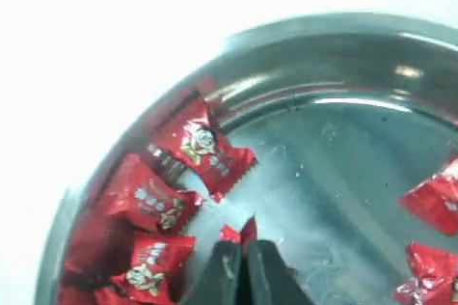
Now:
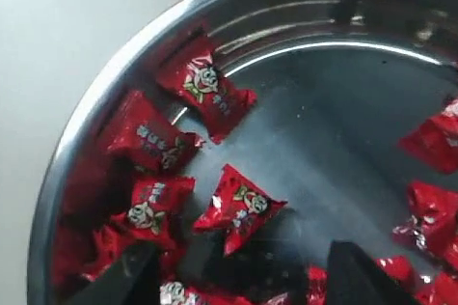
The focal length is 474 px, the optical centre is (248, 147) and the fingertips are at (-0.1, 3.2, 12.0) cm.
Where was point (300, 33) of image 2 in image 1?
[298, 90]
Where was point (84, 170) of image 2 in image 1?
[86, 230]
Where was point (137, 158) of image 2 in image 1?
[136, 220]
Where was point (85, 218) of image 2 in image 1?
[87, 278]
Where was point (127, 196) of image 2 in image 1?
[126, 257]
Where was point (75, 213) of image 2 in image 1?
[78, 272]
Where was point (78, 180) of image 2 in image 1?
[81, 240]
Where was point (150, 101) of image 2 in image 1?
[148, 164]
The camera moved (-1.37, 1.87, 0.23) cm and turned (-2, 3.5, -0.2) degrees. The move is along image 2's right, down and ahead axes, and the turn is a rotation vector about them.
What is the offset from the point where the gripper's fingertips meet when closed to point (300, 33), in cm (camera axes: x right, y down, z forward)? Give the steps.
In image 1: (298, 90)
Lens distortion: small
Without the rotation = (298, 90) rotated by (2, -3.5, 0.2) degrees = (269, 74)
Disparity in y = 74 - 33 = 41 px
Pixels from centre = 74 - 147 = -73 px
Depth = (focal length × move down - pixels from centre × move ahead) / disparity = (474 × 1.87 - (-73) × 0.23) / 41 = (886.38 - (-16.79)) / 41 = 903.17 / 41 = 22.0 cm
Right of the camera = (x - centre x) × depth / focal length = (300 - 248) × 22.0 / 474 = 2.4 cm
Down from the camera = (y - centre y) × depth / focal length = (33 - 147) × 22.0 / 474 = -5.3 cm
Offset = (right, down, depth) - fingertips = (2.4, -5.3, 22.0) - (-0.1, 3.2, 12.0) = (2.5, -8.5, 10.0) cm
Between the fingers? no
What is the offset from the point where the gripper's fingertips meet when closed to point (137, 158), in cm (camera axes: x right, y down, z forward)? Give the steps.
In image 1: (136, 220)
Lens distortion: small
Without the rotation = (136, 220) rotated by (2, -3.5, 0.2) degrees = (105, 204)
Disparity in y = 204 - 158 = 46 px
Pixels from centre = 204 - 147 = 57 px
Depth = (focal length × move down - pixels from centre × move ahead) / disparity = (474 × 1.87 - 57 × 0.23) / 46 = (886.38 - 13.11) / 46 = 873.27 / 46 = 19.0 cm
Right of the camera = (x - centre x) × depth / focal length = (137 - 248) × 19.0 / 474 = -4.4 cm
Down from the camera = (y - centre y) × depth / focal length = (158 - 147) × 19.0 / 474 = 0.4 cm
Offset = (right, down, depth) - fingertips = (-4.4, 0.4, 19.0) - (-0.1, 3.2, 12.0) = (-4.3, -2.8, 7.0) cm
Between the fingers? no
